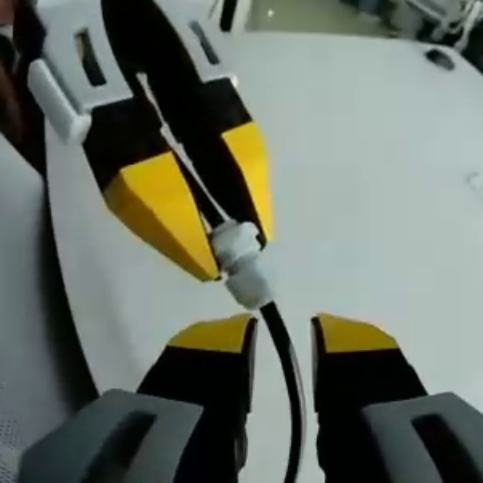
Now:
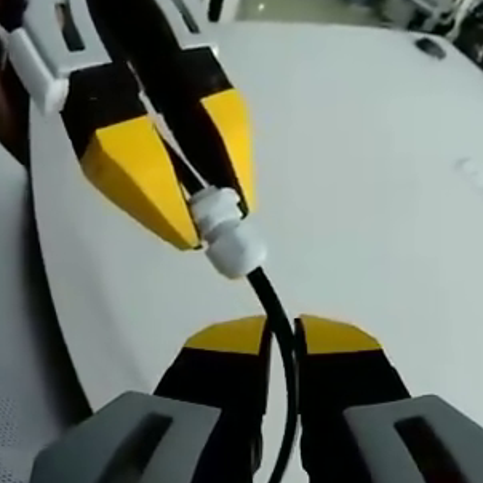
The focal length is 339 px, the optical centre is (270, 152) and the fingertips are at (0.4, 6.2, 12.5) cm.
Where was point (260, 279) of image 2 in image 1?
[271, 309]
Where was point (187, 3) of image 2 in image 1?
[206, 32]
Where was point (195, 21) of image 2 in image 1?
[215, 51]
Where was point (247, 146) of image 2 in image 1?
[265, 178]
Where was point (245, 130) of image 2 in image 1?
[264, 163]
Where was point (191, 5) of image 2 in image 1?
[209, 33]
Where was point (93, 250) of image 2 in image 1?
[110, 259]
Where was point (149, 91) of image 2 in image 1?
[170, 124]
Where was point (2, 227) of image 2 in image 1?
[18, 235]
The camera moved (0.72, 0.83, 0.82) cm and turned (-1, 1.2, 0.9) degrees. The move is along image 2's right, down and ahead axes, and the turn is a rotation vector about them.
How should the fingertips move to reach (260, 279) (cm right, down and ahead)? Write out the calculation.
Same point in image 1: (271, 309)
Lens distortion: too large to triangulate
Depth ≈ 11.4 cm
Right of the camera ≈ -0.4 cm
Down from the camera ≈ 4.5 cm
Offset = (right, down, depth) - fingertips = (-0.4, 4.5, 11.4) - (0.4, 6.2, 12.5) = (-0.8, -1.7, -1.1) cm
Between the fingers? maybe
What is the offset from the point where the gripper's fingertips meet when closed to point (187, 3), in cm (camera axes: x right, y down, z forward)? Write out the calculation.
Same point in image 1: (206, 32)
Lens distortion: too large to triangulate
Depth ≈ 13.8 cm
Right of the camera ≈ -3.7 cm
Down from the camera ≈ -6.7 cm
Offset = (right, down, depth) - fingertips = (-3.7, -6.7, 13.8) - (0.4, 6.2, 12.5) = (-4.1, -12.9, 1.3) cm
Between the fingers? no
